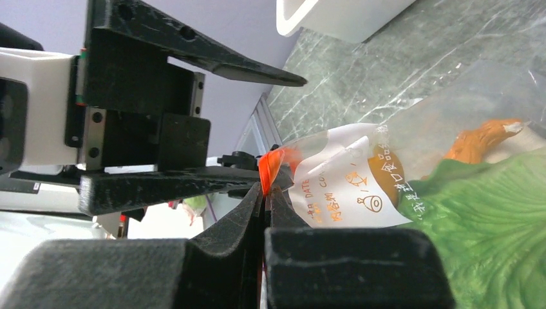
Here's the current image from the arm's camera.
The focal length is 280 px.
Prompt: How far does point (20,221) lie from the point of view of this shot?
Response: approx. 2.204 meters

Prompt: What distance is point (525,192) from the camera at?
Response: approx. 0.262 meters

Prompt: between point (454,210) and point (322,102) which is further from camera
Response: point (322,102)

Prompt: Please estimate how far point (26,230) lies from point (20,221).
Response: approx. 0.110 meters

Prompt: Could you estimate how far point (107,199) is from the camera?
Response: approx. 0.148 meters

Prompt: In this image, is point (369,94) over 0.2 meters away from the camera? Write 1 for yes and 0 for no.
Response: 1

